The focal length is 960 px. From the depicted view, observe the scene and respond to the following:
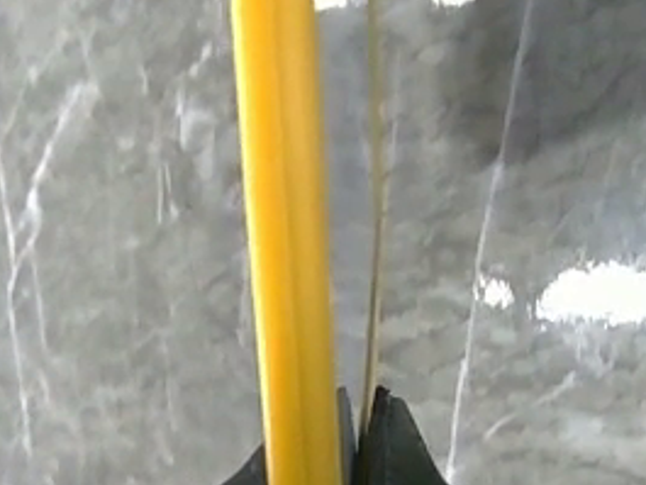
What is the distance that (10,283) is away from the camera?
1.699ft

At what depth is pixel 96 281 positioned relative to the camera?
1.503ft

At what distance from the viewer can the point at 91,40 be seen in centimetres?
40.9

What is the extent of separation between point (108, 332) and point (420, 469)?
37.5cm

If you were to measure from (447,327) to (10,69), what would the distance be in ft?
0.850

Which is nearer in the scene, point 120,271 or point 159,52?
point 159,52

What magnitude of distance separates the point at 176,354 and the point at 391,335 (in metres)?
0.130

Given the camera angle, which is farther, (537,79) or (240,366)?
(240,366)

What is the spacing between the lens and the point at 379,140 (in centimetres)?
31.2

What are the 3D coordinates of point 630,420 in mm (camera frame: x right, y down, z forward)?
(91, 53, 275)

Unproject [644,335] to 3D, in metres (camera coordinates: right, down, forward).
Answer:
(0.091, 0.026, 0.265)

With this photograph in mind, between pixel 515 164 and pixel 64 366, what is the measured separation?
12.04 inches

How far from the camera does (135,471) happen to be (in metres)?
0.484

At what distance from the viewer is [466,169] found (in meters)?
0.294

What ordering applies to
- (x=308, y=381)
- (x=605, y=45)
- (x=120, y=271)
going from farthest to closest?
(x=120, y=271) > (x=605, y=45) > (x=308, y=381)

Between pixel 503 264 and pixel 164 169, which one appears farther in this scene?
pixel 164 169

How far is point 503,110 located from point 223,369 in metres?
0.184

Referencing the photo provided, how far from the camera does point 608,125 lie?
0.844 ft

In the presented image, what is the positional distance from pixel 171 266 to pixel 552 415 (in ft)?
0.610

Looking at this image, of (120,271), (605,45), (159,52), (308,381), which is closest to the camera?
(308,381)

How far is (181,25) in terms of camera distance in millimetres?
368

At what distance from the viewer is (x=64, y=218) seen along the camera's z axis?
1.521ft

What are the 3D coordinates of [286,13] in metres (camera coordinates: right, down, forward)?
(-0.003, -0.018, 0.077)
